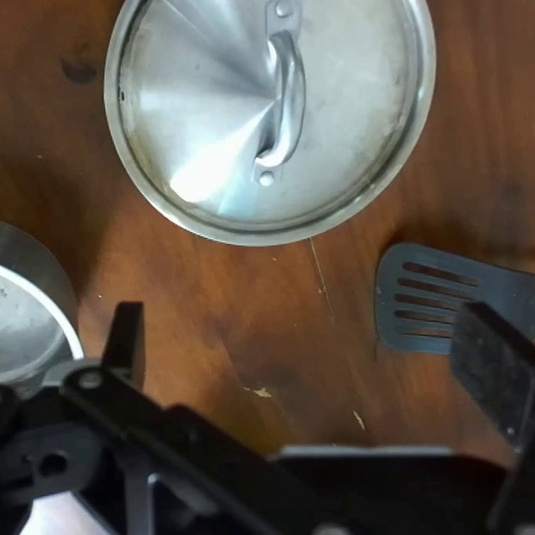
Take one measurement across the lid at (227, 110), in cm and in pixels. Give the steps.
Real span ≈ 19.6 cm
Edges: (105, 110), (429, 110)
Span in pixels = 429 - 105 = 324 px
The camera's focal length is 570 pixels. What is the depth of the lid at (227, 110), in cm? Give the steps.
Depth = focal length × real span / span in pixels = 570 × 19.6 / 324 = 34.5 cm
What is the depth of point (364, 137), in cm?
36.0
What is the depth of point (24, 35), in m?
0.320
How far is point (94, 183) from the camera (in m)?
0.361
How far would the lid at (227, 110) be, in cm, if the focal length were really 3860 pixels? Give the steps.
Depth = focal length × real span / span in pixels = 3860 × 19.6 / 324 = 233.5 cm
